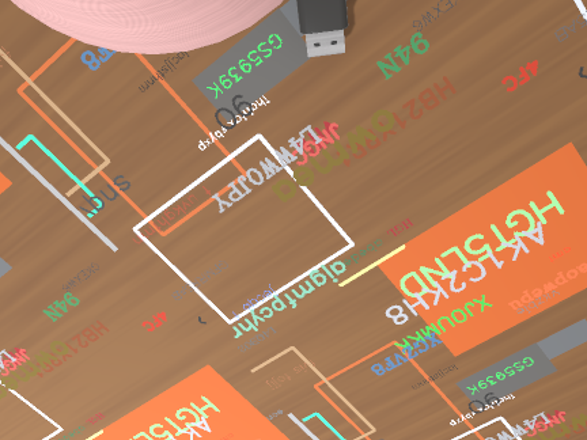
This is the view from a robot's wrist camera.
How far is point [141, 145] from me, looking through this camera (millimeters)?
258 millimetres
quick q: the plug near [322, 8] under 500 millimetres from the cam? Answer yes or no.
yes
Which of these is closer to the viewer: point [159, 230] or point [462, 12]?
point [462, 12]
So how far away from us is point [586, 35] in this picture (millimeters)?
232 millimetres
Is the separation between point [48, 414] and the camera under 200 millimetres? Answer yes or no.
no
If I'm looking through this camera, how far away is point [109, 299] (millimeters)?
297 millimetres
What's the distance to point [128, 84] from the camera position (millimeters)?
245 millimetres
